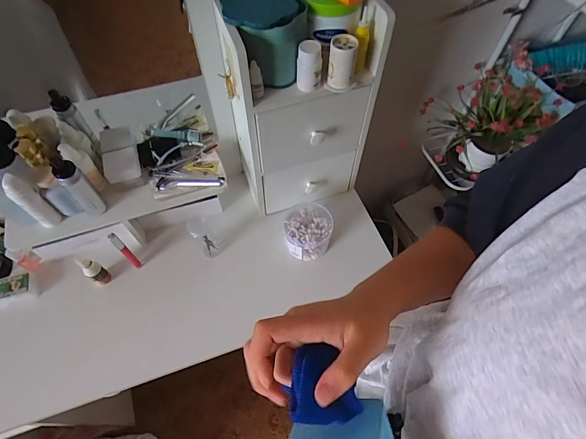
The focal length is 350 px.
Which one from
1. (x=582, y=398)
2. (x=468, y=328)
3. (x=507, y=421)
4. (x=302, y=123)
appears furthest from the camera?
(x=302, y=123)

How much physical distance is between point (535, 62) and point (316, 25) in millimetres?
604

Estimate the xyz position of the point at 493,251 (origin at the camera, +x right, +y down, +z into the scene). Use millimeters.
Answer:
(165, 26, 290)

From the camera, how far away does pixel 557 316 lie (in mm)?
205

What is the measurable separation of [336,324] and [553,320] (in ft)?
0.444

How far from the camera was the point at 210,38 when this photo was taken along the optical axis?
55.1cm

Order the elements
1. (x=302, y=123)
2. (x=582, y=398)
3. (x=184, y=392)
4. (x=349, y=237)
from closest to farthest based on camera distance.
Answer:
(x=582, y=398) → (x=302, y=123) → (x=349, y=237) → (x=184, y=392)

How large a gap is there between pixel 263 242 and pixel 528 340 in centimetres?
60.0

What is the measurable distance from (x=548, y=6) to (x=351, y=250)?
0.738 metres

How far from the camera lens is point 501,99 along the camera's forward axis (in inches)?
32.47

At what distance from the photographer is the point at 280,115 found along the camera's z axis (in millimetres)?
556

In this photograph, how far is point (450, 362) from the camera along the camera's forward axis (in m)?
0.266

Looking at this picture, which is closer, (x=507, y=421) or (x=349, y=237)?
(x=507, y=421)

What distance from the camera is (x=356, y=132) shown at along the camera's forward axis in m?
0.664

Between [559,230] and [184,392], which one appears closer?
[559,230]

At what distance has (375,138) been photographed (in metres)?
0.973

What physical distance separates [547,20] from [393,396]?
959 mm

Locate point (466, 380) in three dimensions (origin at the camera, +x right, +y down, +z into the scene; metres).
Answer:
(0.123, 0.114, 0.249)

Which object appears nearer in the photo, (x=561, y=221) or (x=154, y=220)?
(x=561, y=221)

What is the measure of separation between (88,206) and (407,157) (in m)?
0.862

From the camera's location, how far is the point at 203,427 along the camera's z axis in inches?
47.91

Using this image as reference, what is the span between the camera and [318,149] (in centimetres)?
66.2

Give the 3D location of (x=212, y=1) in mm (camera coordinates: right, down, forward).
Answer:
(-114, -310, 500)
